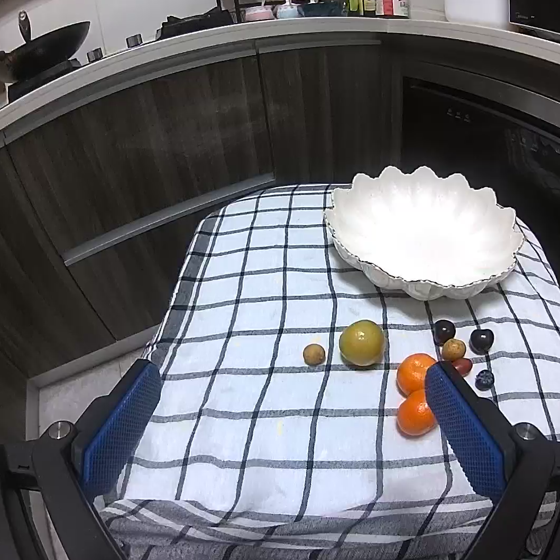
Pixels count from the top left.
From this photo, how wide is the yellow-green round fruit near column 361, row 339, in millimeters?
46 mm.
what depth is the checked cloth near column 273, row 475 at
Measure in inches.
10 in.
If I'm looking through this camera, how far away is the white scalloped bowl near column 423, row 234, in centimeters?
48 cm.
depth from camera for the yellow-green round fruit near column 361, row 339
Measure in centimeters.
31 cm.
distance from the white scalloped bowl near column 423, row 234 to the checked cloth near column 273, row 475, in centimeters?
40 cm.
